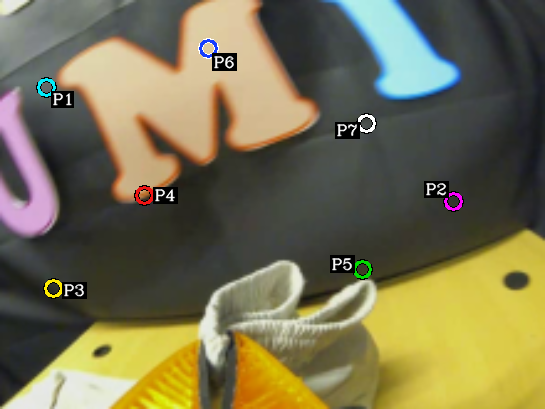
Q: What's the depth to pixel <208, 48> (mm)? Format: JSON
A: {"estimate_mm": 403}
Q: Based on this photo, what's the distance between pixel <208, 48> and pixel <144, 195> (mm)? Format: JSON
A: {"estimate_mm": 308}
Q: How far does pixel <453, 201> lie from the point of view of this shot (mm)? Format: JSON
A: {"estimate_mm": 486}
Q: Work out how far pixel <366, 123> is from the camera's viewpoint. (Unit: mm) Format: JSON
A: {"estimate_mm": 448}
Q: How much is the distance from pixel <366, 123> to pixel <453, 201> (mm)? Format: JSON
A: {"estimate_mm": 239}
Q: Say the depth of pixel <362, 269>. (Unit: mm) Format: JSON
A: {"estimate_mm": 533}
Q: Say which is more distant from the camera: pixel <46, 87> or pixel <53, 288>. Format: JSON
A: {"estimate": "pixel <53, 288>"}
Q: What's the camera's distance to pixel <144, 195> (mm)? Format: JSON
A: {"estimate_mm": 479}
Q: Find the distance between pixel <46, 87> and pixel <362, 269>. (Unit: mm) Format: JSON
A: {"estimate_mm": 732}
